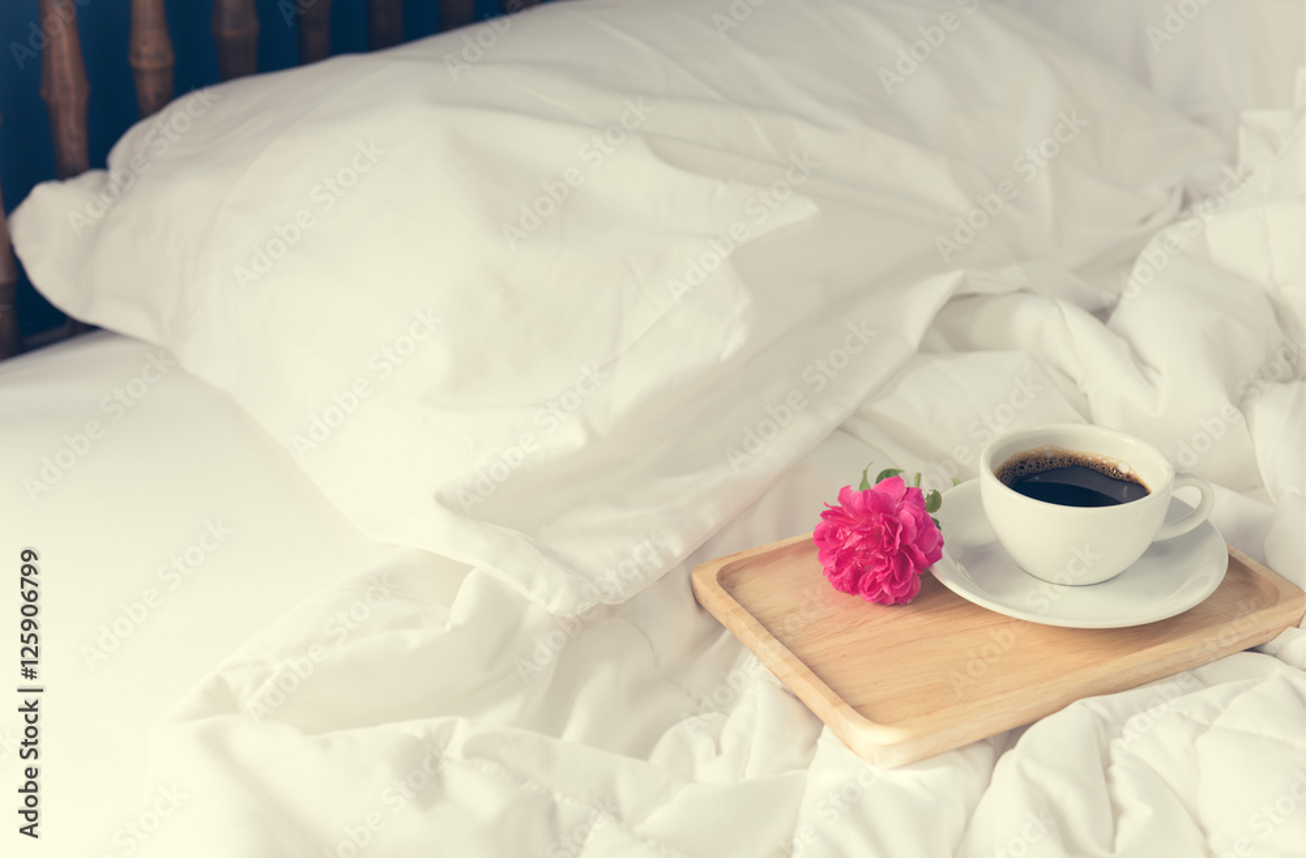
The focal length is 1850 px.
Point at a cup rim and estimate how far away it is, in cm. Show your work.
Pixel: (1076, 429)
Endpoints: (980, 457), (1173, 473)
Size in the image = sqrt((1173 - 980)**2 + (473 - 457)**2) = 194 px
Actual size ~ 9.6 cm
Depth = focal length * actual size / size in the image = 1850 * 9.6 / 194 = 91.5 cm
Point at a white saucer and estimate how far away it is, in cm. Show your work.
Pixel: (1075, 605)
Endpoints: (939, 560), (1216, 587)
Size in the image = sqrt((1216 - 939)**2 + (587 - 560)**2) = 278 px
Actual size ~ 13.9 cm
Depth = focal length * actual size / size in the image = 1850 * 13.9 / 278 = 92.5 cm
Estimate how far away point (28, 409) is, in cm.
111.1
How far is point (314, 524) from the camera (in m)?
1.028
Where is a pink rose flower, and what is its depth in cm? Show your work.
Pixel: (878, 542)
Endpoints: (833, 584), (923, 499)
Size in the image = sqrt((923 - 833)**2 + (584 - 499)**2) = 124 px
Actual size ~ 6.1 cm
Depth = focal length * actual size / size in the image = 1850 * 6.1 / 124 = 91.0 cm
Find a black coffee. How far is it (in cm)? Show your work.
Pixel: (1070, 478)
Endpoints: (994, 469), (1147, 490)
Size in the image = sqrt((1147 - 994)**2 + (490 - 469)**2) = 154 px
Actual size ~ 7.7 cm
Depth = focal length * actual size / size in the image = 1850 * 7.7 / 154 = 92.5 cm
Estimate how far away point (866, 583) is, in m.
0.922
